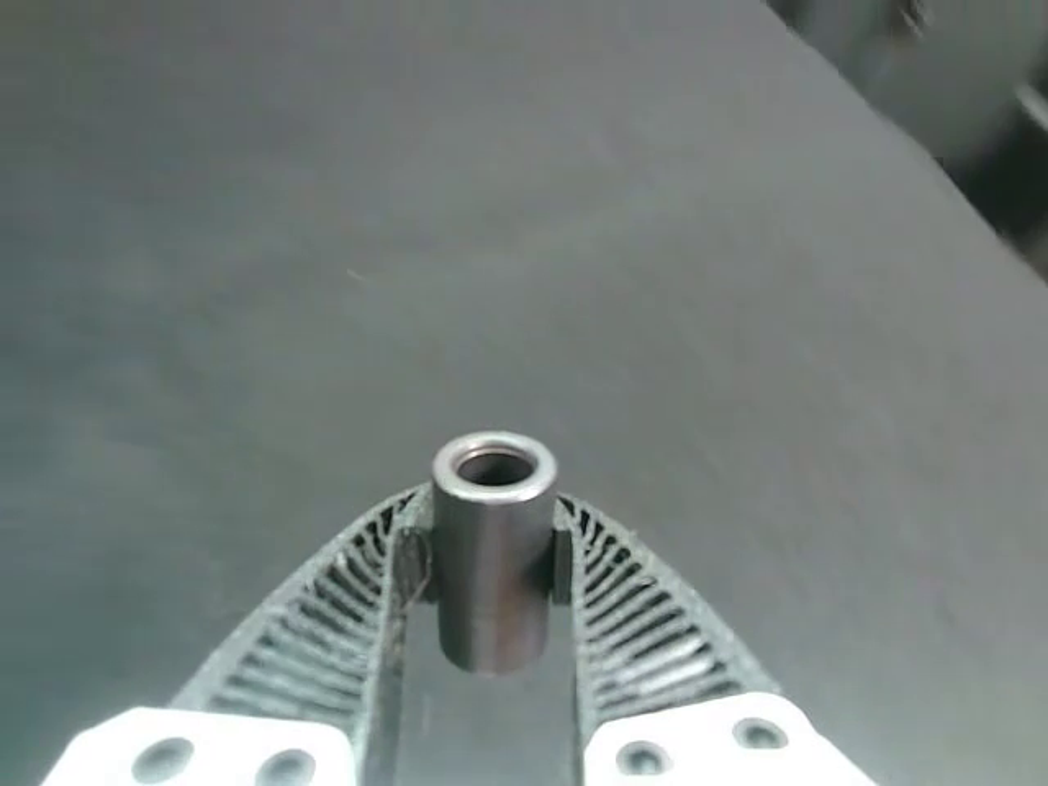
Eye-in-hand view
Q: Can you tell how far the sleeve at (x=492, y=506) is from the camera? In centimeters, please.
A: 11.3cm
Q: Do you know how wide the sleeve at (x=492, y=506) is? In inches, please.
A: 0.8in
